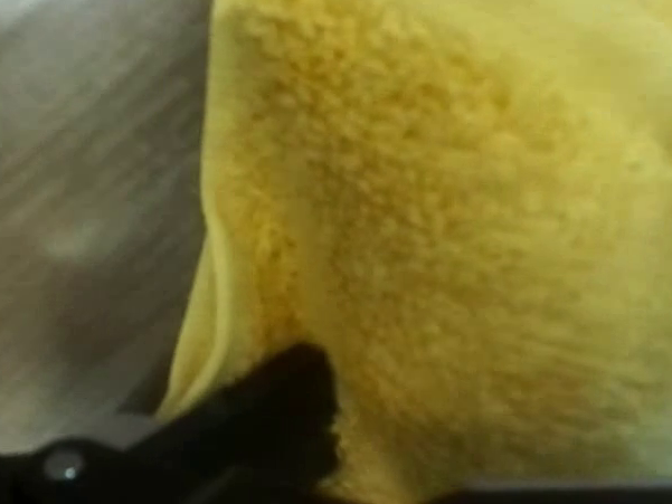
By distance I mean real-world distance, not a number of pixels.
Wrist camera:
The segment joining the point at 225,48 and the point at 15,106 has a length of 3.5 centimeters.
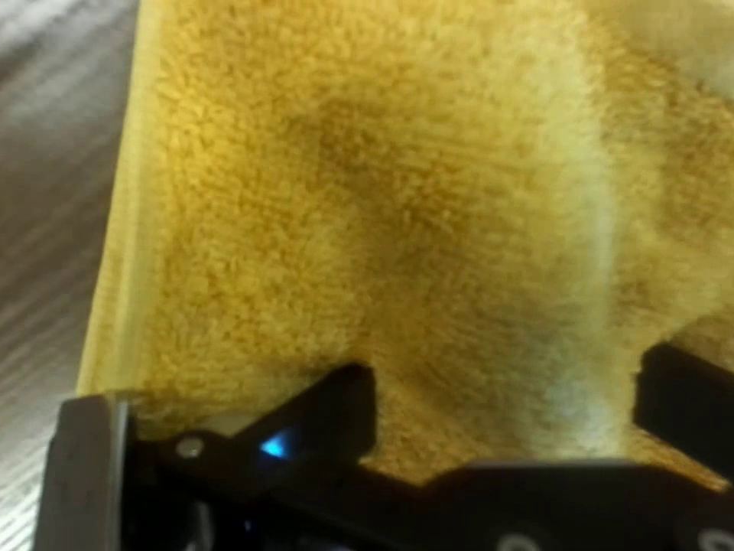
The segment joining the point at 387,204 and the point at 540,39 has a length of 4.5 centimeters.
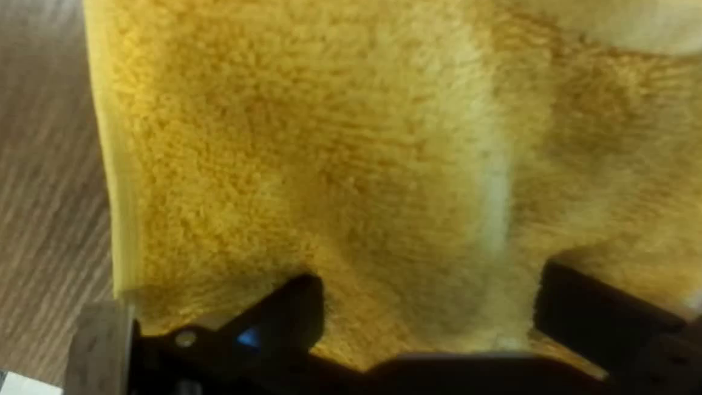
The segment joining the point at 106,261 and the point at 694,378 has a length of 15.0 centimeters.
